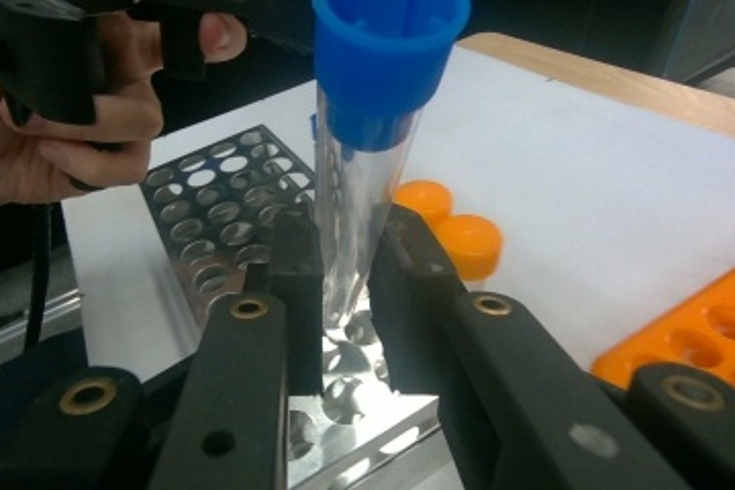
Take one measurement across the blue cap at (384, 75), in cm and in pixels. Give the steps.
Actual size ≈ 1.4 cm
Edges: (317, 75), (439, 75)
Size in the image = 439 - 317 = 122 px
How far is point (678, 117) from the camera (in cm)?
40.5
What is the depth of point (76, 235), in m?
0.393
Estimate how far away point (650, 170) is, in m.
0.335
